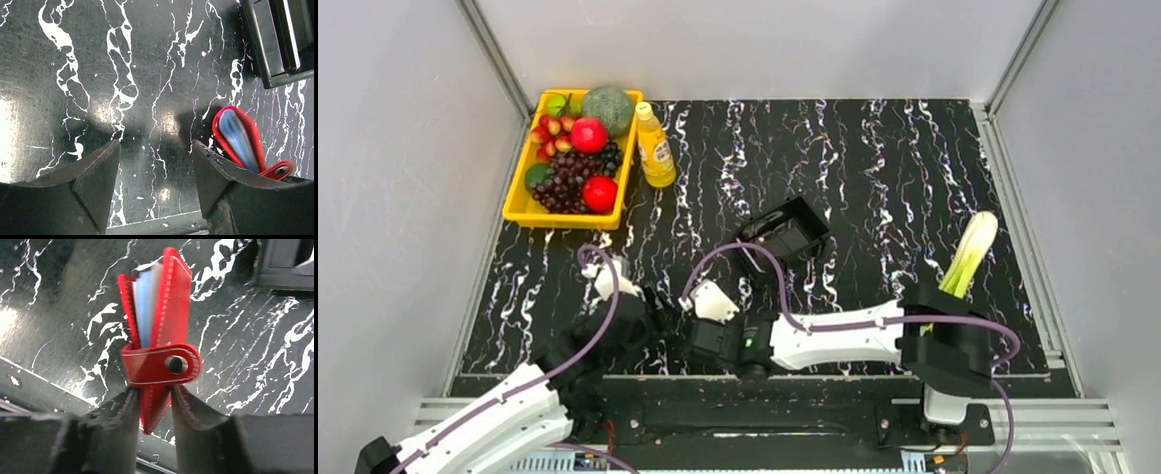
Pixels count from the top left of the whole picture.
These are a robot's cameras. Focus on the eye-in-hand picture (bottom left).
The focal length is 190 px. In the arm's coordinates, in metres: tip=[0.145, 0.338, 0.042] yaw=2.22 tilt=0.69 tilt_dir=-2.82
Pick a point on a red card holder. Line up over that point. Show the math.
Red card holder: at (174, 302)
Spot straight below the gripper: (156, 383)
Offset right in the picture ~ 0.003 m
Offset up in the picture ~ 0.059 m
Picture right, in the arm's axes = (cos(yaw), sin(yaw)) = (cos(2.22), sin(2.22)) = (-0.605, 0.797)
Picture up, in the arm's axes = (-sin(yaw), cos(yaw)) = (-0.797, -0.605)
Move = offset right * picture right + offset up * picture up = 0.003 * (-0.605, 0.797) + 0.059 * (-0.797, -0.605) = (-0.049, -0.033) m
New position = tip + move = (0.145, 0.338) + (-0.049, -0.033) = (0.096, 0.305) m
Length of the move = sqrt((-0.049)**2 + (-0.033)**2) = 0.059 m
Lined up before the move (within 0.02 m)? 0.059 >= 0.02, so no
